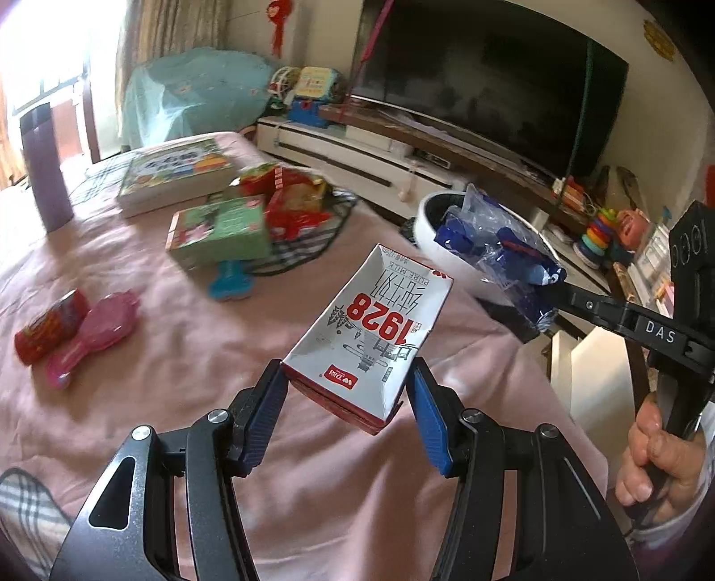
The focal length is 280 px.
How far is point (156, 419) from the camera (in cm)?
12.6
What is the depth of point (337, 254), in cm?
25.5
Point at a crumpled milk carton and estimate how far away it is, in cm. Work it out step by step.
Position in the image: (371, 331)
Edge pixels: (326, 308), (413, 358)
Size in the image = sqrt((413 - 326)^2 + (358 - 308)^2) = 100 px
Real size: about 4.4 cm
Distance from the camera = focal length * real size / size in the image = 280 * 4.4 / 100 = 12.3 cm
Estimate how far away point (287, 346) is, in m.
0.18
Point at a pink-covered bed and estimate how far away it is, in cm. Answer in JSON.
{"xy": [188, 358], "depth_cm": 16.0}
